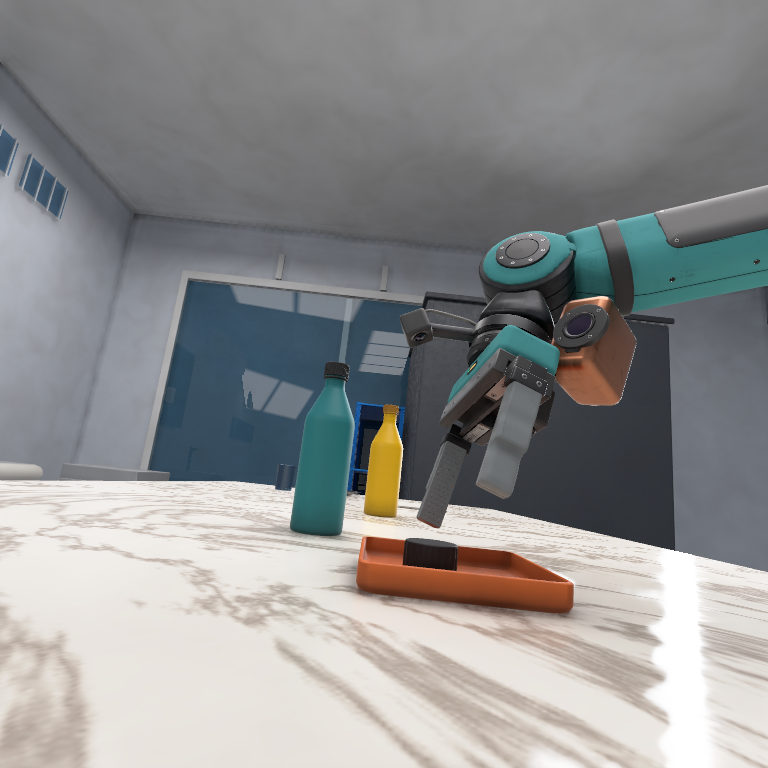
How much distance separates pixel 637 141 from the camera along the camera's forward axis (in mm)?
2921

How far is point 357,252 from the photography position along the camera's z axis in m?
4.409

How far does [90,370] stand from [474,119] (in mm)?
3726

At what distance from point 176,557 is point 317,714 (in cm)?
22.1

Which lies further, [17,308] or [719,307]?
[719,307]

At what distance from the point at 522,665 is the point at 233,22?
3156 millimetres

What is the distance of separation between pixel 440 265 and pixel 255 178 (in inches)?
71.62

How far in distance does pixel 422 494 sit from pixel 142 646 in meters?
2.517

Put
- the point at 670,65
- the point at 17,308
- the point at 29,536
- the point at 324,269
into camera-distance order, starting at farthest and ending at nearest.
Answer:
the point at 324,269, the point at 17,308, the point at 670,65, the point at 29,536

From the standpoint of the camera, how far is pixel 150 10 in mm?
2410

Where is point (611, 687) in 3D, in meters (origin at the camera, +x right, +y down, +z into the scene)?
(0.083, 0.111, 0.166)

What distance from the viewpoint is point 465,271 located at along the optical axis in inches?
173.00

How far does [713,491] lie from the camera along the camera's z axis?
13.150 ft

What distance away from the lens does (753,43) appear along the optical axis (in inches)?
88.48

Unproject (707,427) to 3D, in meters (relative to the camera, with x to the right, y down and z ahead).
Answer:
(2.940, 0.395, 4.128)

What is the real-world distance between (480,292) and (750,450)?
2811mm

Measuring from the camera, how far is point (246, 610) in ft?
0.687

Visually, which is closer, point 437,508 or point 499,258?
point 437,508

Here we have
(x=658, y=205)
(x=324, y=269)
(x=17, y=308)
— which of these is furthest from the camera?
(x=324, y=269)

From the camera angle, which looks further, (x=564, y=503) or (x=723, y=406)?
(x=723, y=406)

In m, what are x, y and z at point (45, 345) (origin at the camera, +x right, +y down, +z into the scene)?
(-2.588, -0.294, 3.472)

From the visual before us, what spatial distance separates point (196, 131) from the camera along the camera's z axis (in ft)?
10.676

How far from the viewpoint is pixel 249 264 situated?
4354 millimetres
